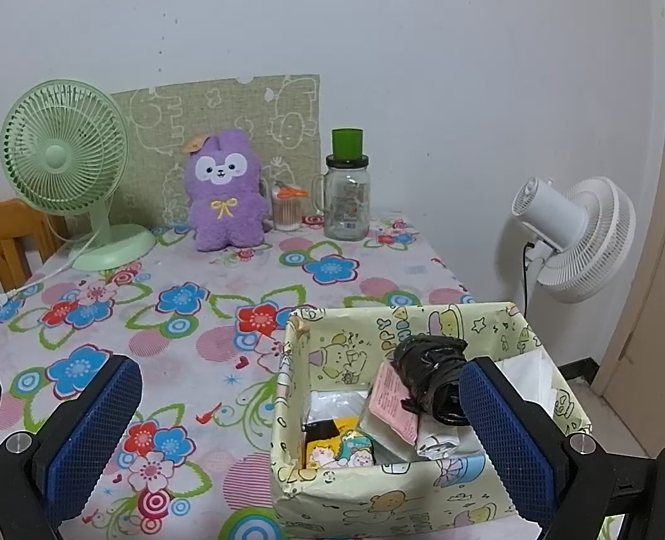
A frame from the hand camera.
The surface at (253,33) sits 60.8 centimetres from the camera.
Of the surface at (567,114) and the surface at (438,360), the camera is farther from the surface at (567,114).
The surface at (154,399) lies at a distance from the surface at (438,360) of about 26.7 centimetres.
The surface at (154,399) has a depth from the camera of 34.0 centimetres.
Of the two, the surface at (402,528) and the surface at (252,442), the one nearest the camera is the surface at (402,528).
The distance from the surface at (402,528) to the surface at (190,50) is 75.5 centimetres.
